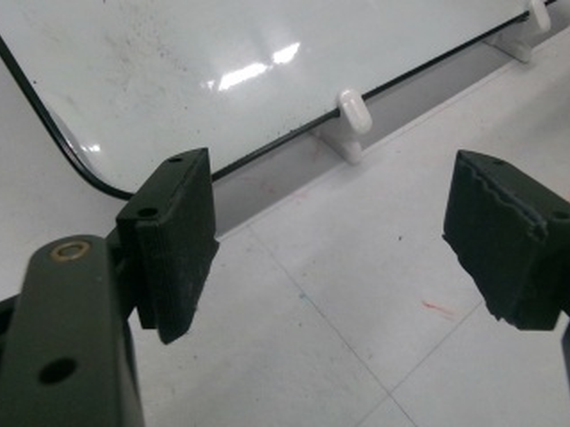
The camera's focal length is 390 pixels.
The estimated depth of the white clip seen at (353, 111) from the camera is 18.2 cm.
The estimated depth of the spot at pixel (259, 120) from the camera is 16.8 cm.
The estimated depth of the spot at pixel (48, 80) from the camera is 13.7 cm.
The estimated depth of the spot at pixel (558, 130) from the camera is 22.7 cm.
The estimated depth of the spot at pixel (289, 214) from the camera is 18.7 cm.
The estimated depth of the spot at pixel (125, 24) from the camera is 14.7 cm.
